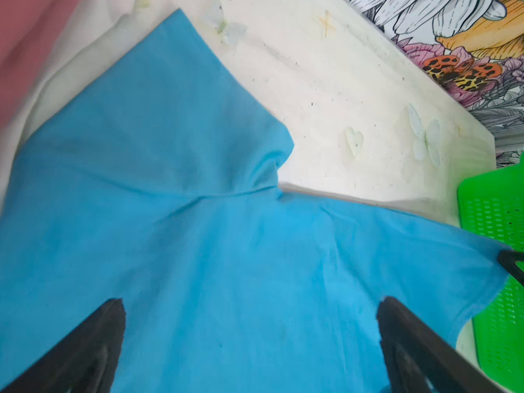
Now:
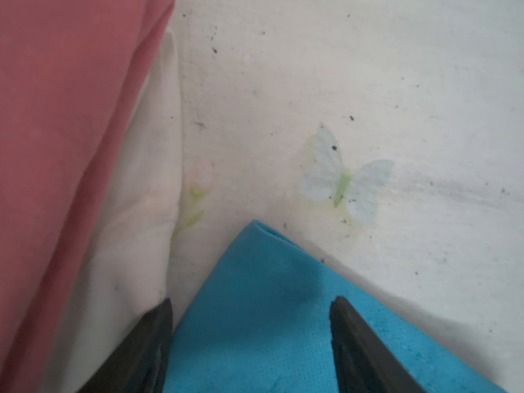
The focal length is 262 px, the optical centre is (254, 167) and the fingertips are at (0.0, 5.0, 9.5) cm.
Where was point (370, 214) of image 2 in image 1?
[234, 44]
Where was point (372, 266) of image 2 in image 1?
[232, 67]
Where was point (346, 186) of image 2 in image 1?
[224, 27]
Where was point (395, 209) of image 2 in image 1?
[246, 48]
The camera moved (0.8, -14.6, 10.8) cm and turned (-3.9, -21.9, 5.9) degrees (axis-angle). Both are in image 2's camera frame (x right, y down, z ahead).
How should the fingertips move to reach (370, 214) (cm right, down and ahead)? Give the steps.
Same point in image 1: (234, 44)
Lens distortion: small, but non-square pixels can throw off triangulation
Depth ≈ 11.9 cm
Right of the camera = (x − centre x) × depth ÷ focal length = (370 − 254) × 11.9 ÷ 262 = 5.3 cm
Down from the camera = (y − centre y) × depth ÷ focal length = (214 − 167) × 11.9 ÷ 262 = 2.1 cm
From the fingertips = (right, down, depth) − fingertips = (5.3, 2.1, 11.9) − (0.0, 5.0, 9.5) = (5.3, -2.9, 2.4) cm
Between the fingers? no
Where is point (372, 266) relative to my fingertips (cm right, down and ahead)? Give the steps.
Same point in image 1: (232, 67)
Lens distortion: small
With the camera's turn undone = (232, 67) rotated by (3.9, 21.9, -5.9) degrees = (323, 39)
Shift in y = 39 − 266 = -227 px
Pixels from centre = 39 − 167 = -128 px
Depth = (focal length × move down − pixels from centre × move ahead) ÷ shift = (262 × (-14.6) − (-128) × 10.8) ÷ (-227) = (-3825.2 − (-1382.4)) ÷ (-227) = -2442.8 ÷ (-227) = 10.8 cm
Right of the camera ≈ 4.9 cm
Down from the camera ≈ 3.9 cm
From the fingertips = (right, down, depth) − fingertips = (4.9, 3.9, 10.8) − (0.0, 5.0, 9.5) = (4.9, -1.1, 1.3) cm
Between the fingers? no
